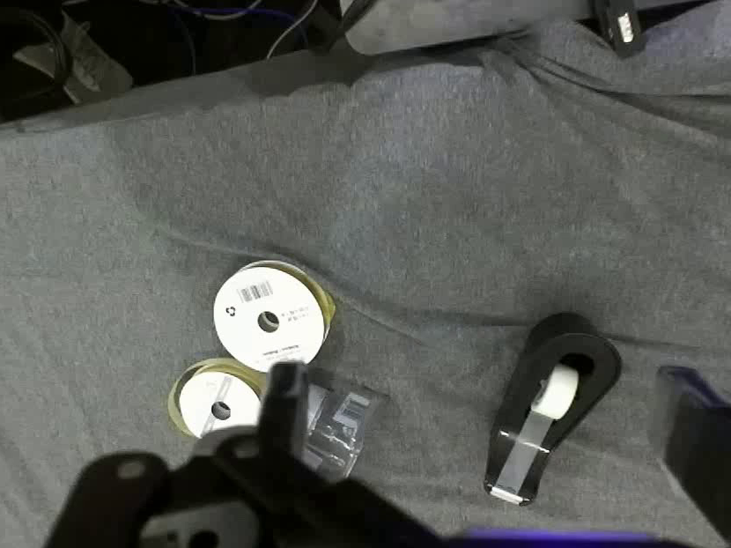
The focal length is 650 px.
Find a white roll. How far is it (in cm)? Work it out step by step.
Location: (550, 406)
Opposite edges: (546, 416), (570, 367)
Apparent size = √((570 − 546)² + (416 − 367)²) = 55 px
Actual size ≈ 4.4 cm
Distance = focal length × actual size ÷ apparent size = 650 × 4.4 ÷ 55 = 52.0 cm
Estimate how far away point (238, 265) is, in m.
0.572
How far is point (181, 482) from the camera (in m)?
0.113
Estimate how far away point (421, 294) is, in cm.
55.1
